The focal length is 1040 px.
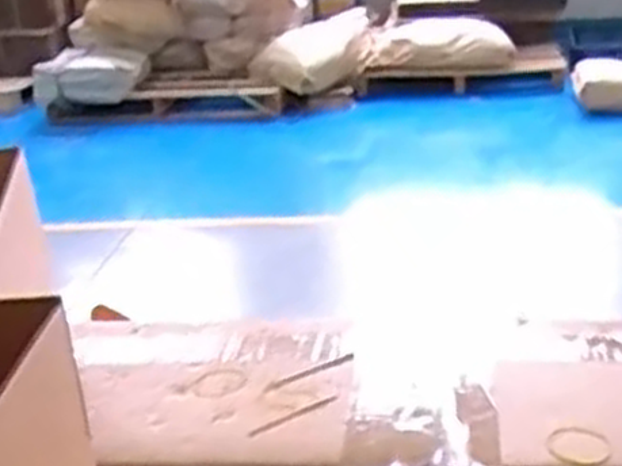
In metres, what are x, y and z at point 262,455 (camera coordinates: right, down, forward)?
(-0.036, 0.166, 0.766)

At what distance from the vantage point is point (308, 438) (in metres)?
0.780

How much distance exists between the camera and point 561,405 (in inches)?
31.55

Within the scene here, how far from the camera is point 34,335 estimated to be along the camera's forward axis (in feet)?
1.712

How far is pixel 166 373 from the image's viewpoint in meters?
0.899

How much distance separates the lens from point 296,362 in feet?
2.960

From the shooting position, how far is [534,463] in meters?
0.726

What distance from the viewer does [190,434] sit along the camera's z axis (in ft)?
2.644

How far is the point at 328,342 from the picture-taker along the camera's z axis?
93.2 cm

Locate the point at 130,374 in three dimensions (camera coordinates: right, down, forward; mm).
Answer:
(-159, 126, 918)

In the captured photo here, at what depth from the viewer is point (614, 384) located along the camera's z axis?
0.830 metres
